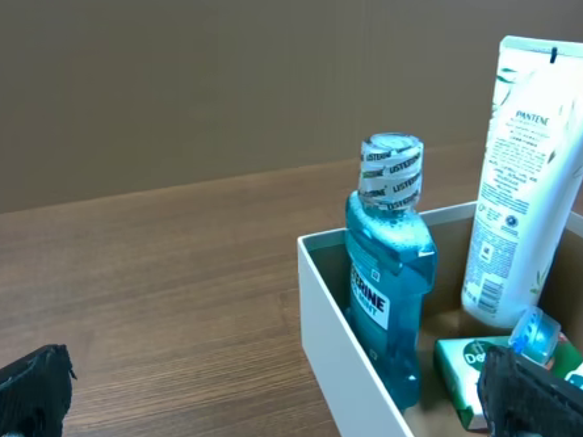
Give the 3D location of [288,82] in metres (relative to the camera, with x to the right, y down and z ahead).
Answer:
(-0.005, -0.184, 0.574)

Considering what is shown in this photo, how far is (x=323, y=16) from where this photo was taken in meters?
0.54

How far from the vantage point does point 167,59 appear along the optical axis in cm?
52.1

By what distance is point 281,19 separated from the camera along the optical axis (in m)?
0.53

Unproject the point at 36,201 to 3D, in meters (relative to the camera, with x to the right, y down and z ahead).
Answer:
(-0.346, -0.023, 0.563)

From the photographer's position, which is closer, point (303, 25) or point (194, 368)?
point (194, 368)

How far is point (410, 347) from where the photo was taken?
251 mm

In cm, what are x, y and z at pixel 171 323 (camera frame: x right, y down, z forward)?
(-10.3, 9.0, 36.1)

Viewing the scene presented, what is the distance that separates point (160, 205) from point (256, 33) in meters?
0.25

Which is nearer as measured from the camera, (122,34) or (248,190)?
(122,34)

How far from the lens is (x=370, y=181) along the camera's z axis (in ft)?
0.73

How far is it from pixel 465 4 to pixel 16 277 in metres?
0.65

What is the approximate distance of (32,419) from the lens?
0.08 metres

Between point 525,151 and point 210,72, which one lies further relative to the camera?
point 210,72

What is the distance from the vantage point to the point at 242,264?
1.412 ft

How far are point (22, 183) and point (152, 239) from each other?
219mm

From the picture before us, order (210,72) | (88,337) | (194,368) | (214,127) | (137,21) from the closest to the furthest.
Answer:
1. (194,368)
2. (88,337)
3. (137,21)
4. (210,72)
5. (214,127)

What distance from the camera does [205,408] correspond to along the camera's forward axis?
0.29 m

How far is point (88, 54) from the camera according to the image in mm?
495

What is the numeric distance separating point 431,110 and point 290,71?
0.23m

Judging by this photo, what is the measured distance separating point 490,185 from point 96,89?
0.46m

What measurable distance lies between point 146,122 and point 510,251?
0.46 metres

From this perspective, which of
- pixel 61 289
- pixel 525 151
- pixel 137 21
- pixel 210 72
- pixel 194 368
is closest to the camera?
pixel 525 151
